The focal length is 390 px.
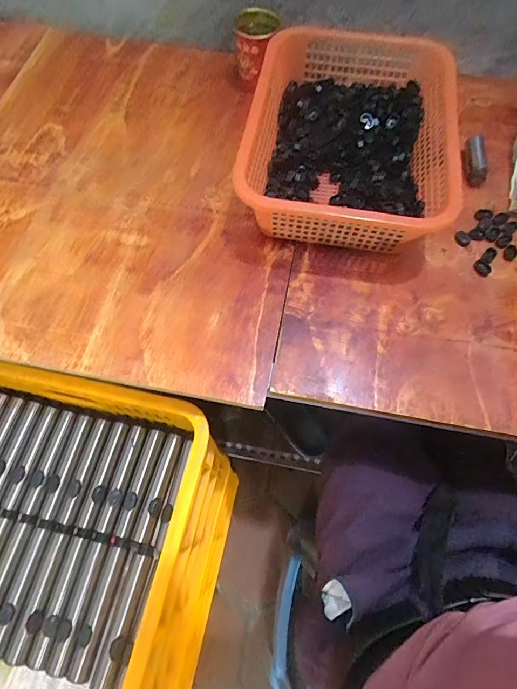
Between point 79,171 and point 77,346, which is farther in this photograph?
point 79,171

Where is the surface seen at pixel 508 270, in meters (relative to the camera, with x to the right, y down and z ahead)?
(0.315, -0.093, 0.485)

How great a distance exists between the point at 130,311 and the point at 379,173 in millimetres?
386

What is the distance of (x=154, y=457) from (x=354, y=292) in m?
0.35

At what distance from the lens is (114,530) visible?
0.50 m

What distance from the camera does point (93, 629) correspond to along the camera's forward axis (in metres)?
0.46

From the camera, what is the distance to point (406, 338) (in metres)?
0.45

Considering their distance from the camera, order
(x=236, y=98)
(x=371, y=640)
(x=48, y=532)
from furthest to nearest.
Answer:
(x=236, y=98)
(x=48, y=532)
(x=371, y=640)

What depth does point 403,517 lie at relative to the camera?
0.47 m

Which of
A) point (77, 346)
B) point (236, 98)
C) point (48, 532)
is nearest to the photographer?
point (77, 346)

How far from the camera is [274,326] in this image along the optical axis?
46.2 centimetres

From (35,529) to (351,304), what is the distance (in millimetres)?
497

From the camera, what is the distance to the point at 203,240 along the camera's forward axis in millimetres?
513

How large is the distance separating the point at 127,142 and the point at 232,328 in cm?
35.7

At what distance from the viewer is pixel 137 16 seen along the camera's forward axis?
26.29 inches

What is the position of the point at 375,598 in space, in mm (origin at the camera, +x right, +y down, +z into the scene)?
(121, 264, 401)

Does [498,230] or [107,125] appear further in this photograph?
[107,125]

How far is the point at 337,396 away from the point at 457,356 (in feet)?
0.49

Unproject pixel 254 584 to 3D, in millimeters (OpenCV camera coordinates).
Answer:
(-10, 593, 953)

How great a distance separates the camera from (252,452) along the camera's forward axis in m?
0.93

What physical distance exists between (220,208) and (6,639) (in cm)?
59.3

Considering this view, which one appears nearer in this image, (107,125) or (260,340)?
(260,340)

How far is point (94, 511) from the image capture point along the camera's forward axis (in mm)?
507
